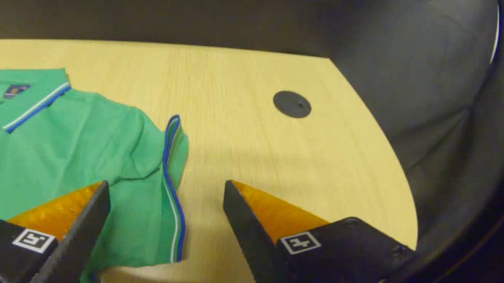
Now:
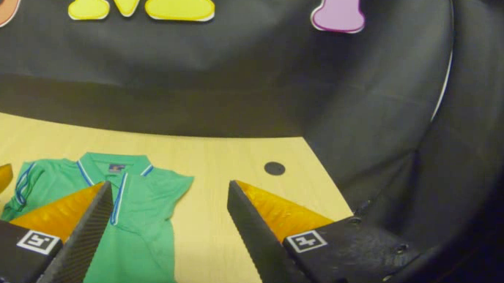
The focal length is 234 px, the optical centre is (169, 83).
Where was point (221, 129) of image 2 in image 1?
[198, 30]
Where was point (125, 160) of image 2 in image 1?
[31, 78]
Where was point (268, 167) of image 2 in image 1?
[280, 99]
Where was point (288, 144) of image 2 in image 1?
[310, 66]
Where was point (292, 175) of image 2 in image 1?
[321, 117]
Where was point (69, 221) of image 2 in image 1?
on the gripper
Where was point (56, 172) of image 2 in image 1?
out of view
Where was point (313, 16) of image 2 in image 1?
out of view
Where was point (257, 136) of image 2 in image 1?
[259, 48]
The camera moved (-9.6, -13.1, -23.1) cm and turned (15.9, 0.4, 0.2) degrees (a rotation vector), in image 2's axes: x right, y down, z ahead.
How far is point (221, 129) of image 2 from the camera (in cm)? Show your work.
Match in image 1: (198, 30)
Lens distortion: too large to triangulate
Estimated depth ≈ 60.6 cm
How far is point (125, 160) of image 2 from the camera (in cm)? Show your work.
Match in image 1: (31, 78)
Lens distortion: too large to triangulate
Estimated depth ≈ 51.5 cm
